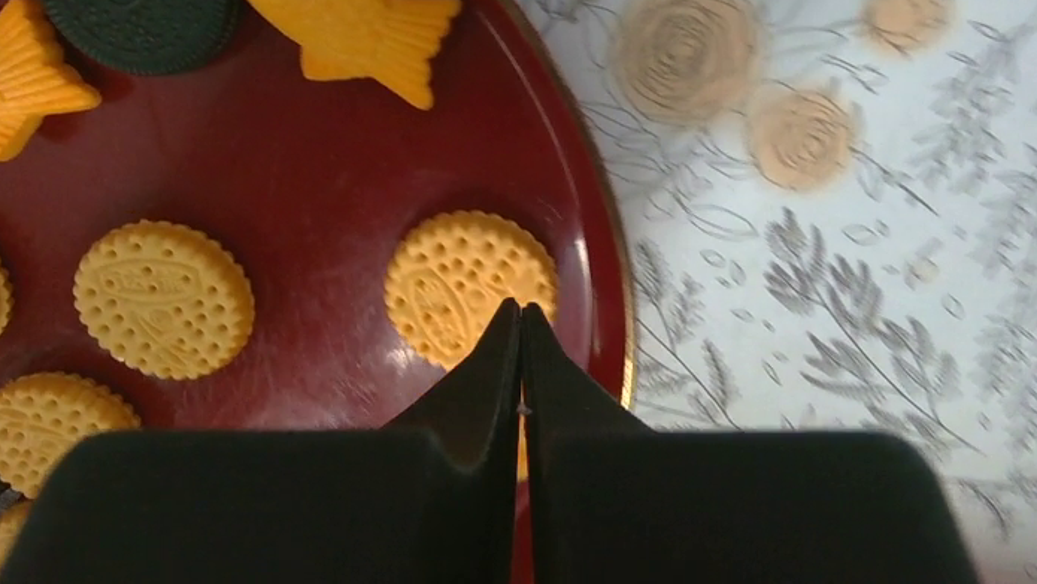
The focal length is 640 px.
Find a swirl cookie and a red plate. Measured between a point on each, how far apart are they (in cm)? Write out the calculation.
Swirl cookie: pixel (163, 293), depth ≈ 17.7 cm
Red plate: pixel (303, 166), depth ≈ 17.3 cm
Gap across the image ≈ 5.3 cm
Depth gap = 17.7 − 17.3 = 0.4 cm
Total distance = √(gap across the image² + depth gap²) = √(5.3² + 0.4²) = 5.3 cm
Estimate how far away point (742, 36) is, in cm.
16.4
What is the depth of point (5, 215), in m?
0.180
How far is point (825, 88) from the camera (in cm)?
16.8
